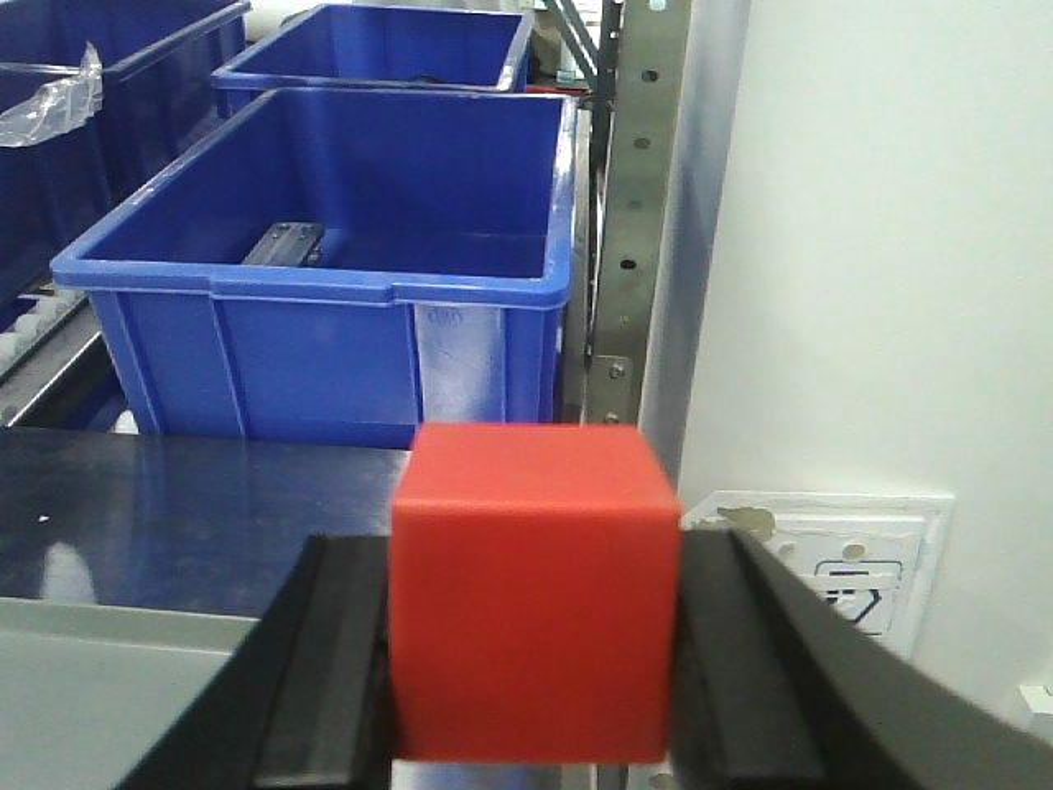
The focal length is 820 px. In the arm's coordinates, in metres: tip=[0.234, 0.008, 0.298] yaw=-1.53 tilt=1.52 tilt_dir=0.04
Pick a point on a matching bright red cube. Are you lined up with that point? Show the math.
Matching bright red cube: pixel (535, 585)
Going straight down, the gripper lands at: (522, 573)
Offset right in the image ≈ 0.001 m
Offset up in the image ≈ -0.026 m
Image right, in the arm's axes = (cos(yaw), sin(yaw)) = (cos(-1.53), sin(-1.53)) = (0.041, -0.999)
Image up, in the arm's axes = (-sin(yaw), cos(yaw)) = (0.999, 0.041)
Move = offset right × image right + offset up × image up = 0.001 × (0.041, -0.999) + (-0.026) × (0.999, 0.041) = (-0.026, -0.002) m
Target = tip + move = (0.234, 0.008) + (-0.026, -0.002) = (0.208, 0.006) m
Length of the move = √((-0.026)² + (-0.002)²) = 0.026 m
Lined up (within 0.02 m)? 0.026 ≥ 0.02, so no
